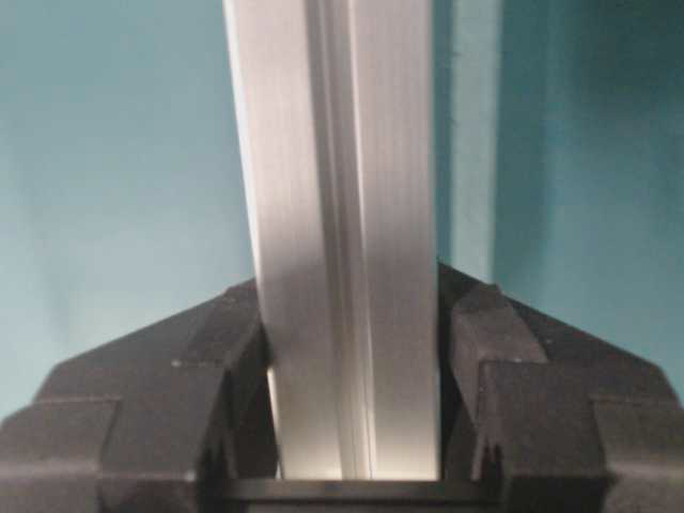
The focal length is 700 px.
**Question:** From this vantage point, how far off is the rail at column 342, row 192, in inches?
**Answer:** It's 4.4 in away.

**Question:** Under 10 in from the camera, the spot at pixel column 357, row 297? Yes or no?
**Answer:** yes

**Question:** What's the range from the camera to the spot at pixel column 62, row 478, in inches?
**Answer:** 2.8 in.

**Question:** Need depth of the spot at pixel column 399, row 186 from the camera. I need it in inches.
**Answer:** It's about 4.3 in away.

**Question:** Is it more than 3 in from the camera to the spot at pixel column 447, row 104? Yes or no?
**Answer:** yes

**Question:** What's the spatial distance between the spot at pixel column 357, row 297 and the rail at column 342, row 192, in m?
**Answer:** About 0.018 m apart.

